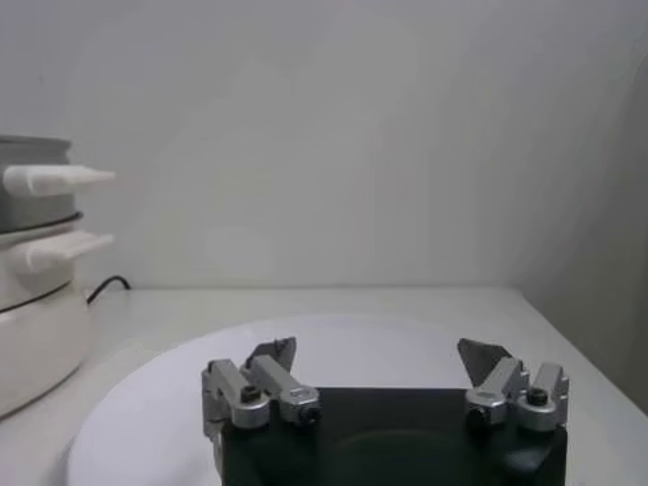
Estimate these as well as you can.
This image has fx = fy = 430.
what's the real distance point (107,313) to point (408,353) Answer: ~42 cm
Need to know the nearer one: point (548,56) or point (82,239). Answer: point (82,239)
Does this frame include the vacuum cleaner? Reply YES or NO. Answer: NO
